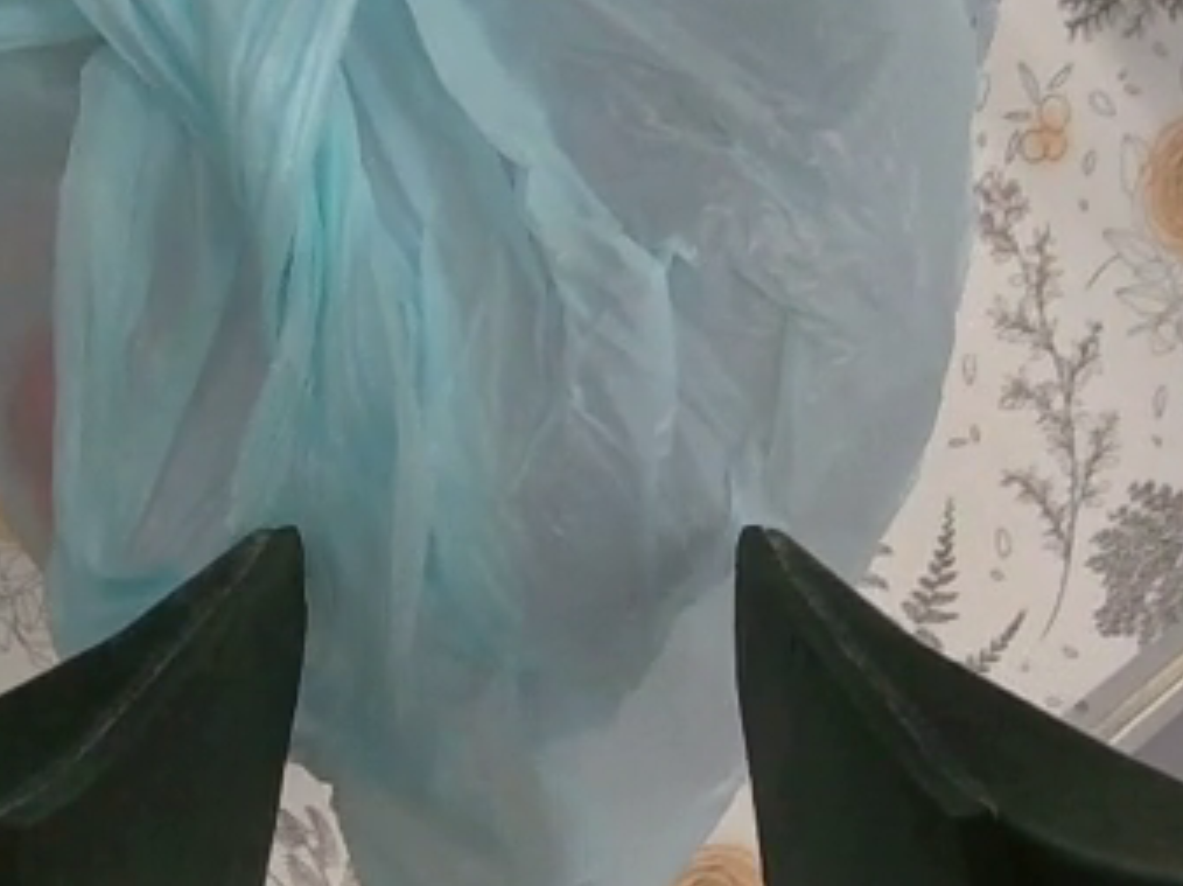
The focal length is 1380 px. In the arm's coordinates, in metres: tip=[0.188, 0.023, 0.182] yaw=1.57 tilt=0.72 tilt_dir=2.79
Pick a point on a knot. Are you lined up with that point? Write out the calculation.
Knot: pixel (236, 54)
Spot straight below the gripper: (513, 555)
Gap right in the picture ≈ -0.027 m
Gap up in the picture ≈ 0.053 m
Picture right, in the arm's axes = (cos(yaw), sin(yaw)) = (cos(1.57), sin(1.57)) = (0.001, 1.000)
Picture up, in the arm's axes = (-sin(yaw), cos(yaw)) = (-1.000, 0.001)
Move = gap right * picture right + gap up * picture up = -0.027 * (0.001, 1.000) + 0.053 * (-1.000, 0.001) = (-0.053, -0.027) m
New position = tip + move = (0.188, 0.023) + (-0.053, -0.027) = (0.135, -0.004) m
Distance to move = sqrt((-0.053)^2 + (-0.027)^2) = 0.059 m
Lined up (within 0.02 m)? 0.059 >= 0.02, so no
